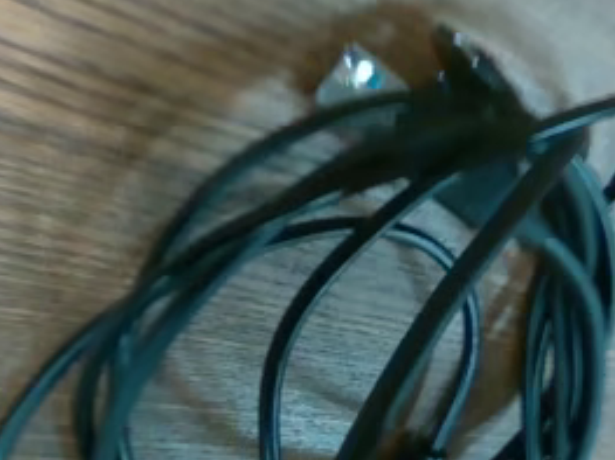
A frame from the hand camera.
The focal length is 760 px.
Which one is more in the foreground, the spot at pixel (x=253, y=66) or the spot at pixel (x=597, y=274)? the spot at pixel (x=253, y=66)
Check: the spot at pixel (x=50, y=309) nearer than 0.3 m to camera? yep
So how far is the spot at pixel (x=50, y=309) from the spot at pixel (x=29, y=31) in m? approx. 0.045 m
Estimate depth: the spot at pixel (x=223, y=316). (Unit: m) approx. 0.144 m
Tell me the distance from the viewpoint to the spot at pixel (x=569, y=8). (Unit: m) approx. 0.151 m
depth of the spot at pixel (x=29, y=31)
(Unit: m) approx. 0.110 m
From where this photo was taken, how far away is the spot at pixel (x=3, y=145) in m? approx. 0.114 m
